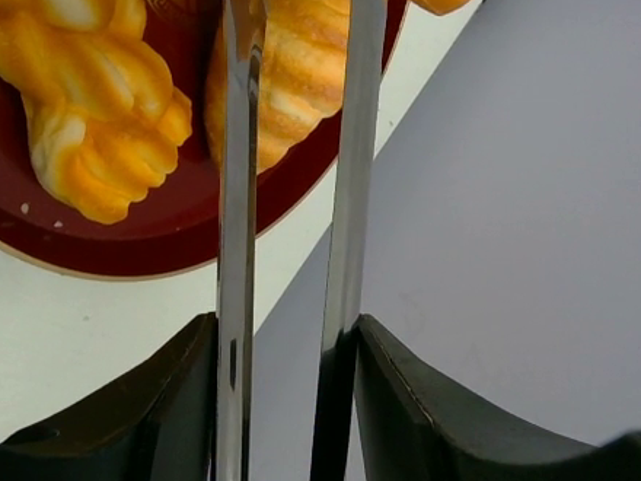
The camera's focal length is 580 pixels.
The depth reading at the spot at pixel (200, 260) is 299 millimetres.
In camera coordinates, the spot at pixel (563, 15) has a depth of 522 millimetres.
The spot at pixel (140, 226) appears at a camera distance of 285 millimetres.
